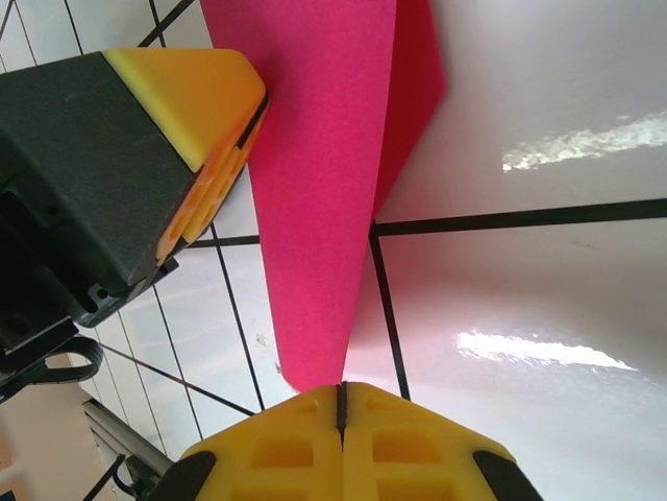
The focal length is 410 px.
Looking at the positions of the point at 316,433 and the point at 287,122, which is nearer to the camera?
the point at 316,433

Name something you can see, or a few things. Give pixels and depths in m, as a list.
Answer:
- paper (318,188): 0.135 m

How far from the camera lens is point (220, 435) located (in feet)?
0.224

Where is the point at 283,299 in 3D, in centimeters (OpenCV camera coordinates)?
(-2.0, 1.8, 16.6)

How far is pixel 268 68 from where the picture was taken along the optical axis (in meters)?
0.137

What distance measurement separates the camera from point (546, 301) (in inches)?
3.98

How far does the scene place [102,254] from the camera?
4.24 inches

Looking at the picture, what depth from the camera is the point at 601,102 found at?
82 millimetres

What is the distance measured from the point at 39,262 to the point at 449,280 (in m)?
0.114

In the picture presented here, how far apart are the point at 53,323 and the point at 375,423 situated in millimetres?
96

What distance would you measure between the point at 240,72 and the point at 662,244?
11.4 centimetres

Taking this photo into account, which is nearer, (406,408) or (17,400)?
(406,408)

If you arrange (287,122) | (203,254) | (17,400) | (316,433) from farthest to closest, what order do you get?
(17,400) > (203,254) > (287,122) > (316,433)

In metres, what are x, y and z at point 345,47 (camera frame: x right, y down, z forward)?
(0.003, -0.057, 0.112)

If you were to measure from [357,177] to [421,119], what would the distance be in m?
0.025

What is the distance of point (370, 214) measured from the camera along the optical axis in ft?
0.407

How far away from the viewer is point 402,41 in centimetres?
10.4

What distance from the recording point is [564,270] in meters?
0.096
